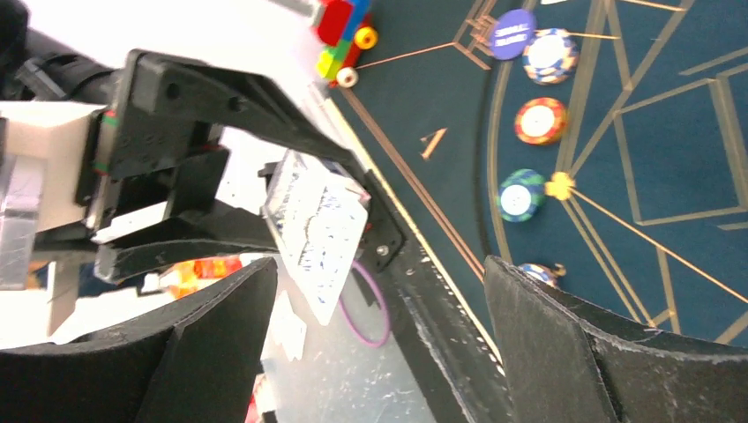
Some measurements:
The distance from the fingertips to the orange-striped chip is 10.1 inches.
